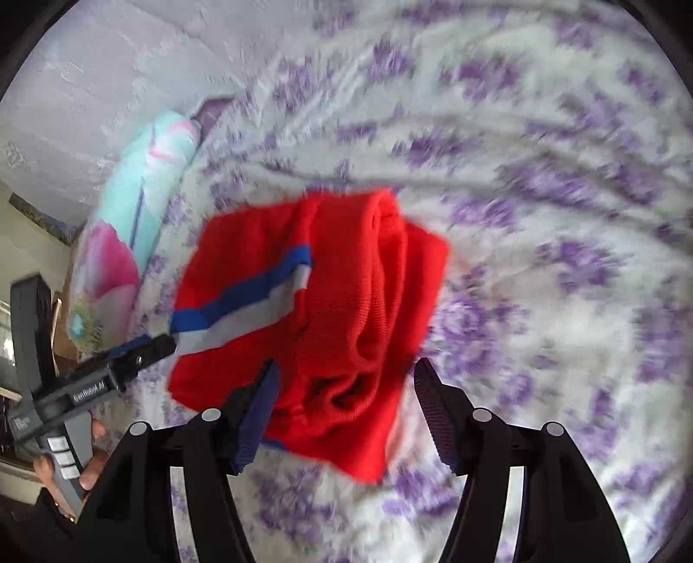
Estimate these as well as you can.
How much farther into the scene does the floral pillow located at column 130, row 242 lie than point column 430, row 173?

0.116 metres

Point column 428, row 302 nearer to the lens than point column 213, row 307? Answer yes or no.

yes

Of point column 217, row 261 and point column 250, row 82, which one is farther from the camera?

point column 250, row 82

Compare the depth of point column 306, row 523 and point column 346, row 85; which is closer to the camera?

point column 306, row 523

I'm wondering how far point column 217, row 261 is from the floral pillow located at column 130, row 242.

0.238 metres

